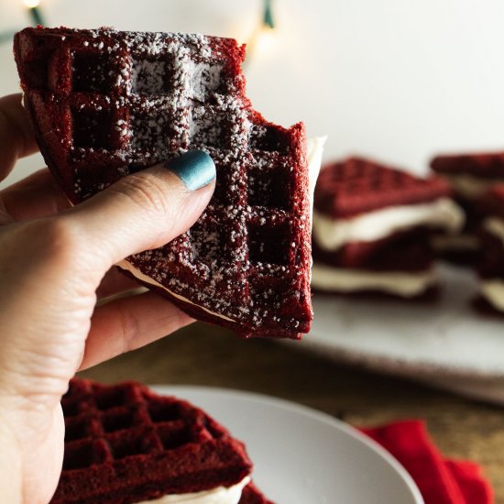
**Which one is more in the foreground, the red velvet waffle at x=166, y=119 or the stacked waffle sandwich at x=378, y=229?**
The red velvet waffle

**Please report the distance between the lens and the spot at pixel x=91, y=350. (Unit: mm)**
About 446 millimetres

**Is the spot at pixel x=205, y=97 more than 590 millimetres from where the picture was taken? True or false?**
False

